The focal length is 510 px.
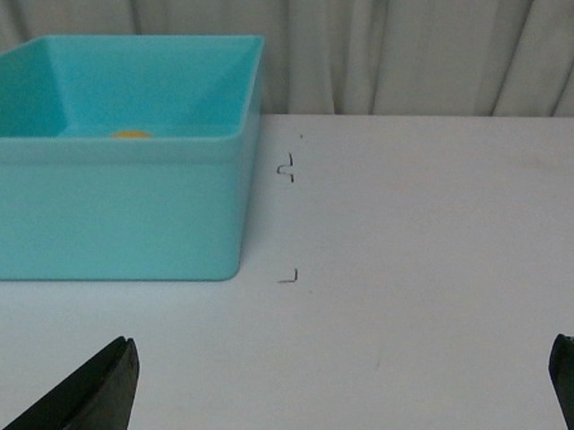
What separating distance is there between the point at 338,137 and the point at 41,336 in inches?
16.20

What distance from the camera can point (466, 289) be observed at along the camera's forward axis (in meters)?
0.357

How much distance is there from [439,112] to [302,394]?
0.433 meters

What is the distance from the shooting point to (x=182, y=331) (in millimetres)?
313

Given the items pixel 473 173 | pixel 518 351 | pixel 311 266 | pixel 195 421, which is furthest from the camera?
pixel 473 173

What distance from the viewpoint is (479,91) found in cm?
60.6

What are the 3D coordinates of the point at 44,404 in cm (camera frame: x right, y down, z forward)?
(-3.7, 2.9, 7.7)

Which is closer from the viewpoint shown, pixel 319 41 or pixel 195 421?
pixel 195 421

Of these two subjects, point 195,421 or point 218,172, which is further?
point 218,172

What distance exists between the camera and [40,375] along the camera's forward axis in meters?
0.287

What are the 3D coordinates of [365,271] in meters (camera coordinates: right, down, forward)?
(0.057, 0.041, 0.371)

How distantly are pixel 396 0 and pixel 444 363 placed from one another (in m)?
0.413

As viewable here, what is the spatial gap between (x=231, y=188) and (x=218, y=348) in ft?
0.326

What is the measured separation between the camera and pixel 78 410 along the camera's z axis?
76 mm

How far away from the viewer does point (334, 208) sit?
0.455 meters

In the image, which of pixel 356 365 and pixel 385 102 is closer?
pixel 356 365

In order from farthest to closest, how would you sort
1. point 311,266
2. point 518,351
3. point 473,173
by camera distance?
point 473,173
point 311,266
point 518,351

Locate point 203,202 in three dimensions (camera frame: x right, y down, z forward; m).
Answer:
(-0.053, -0.008, 0.328)

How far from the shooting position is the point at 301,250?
1.286 feet

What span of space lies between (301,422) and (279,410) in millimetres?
13

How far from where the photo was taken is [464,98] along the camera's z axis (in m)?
0.592

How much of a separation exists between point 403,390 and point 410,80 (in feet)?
1.354

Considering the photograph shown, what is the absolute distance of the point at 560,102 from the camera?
604mm
